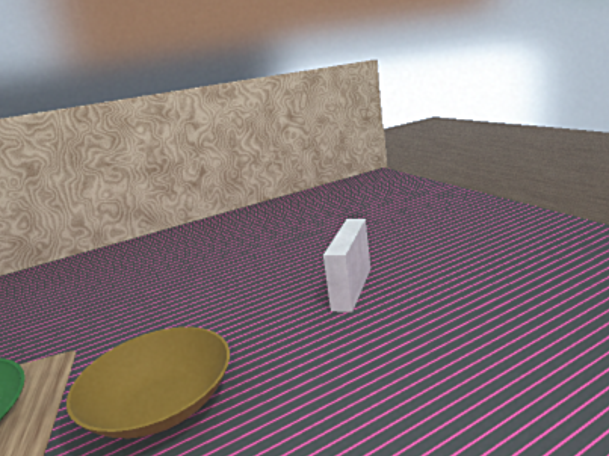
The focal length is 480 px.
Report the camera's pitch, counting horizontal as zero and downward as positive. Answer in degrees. 21
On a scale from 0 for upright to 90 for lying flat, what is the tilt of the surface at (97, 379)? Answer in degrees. 36
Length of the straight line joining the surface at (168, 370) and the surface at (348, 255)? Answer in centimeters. 25
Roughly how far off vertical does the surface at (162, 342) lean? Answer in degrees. 33
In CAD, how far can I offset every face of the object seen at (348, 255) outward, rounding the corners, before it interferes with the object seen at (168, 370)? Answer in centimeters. 15
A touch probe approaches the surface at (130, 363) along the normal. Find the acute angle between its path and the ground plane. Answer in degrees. 42
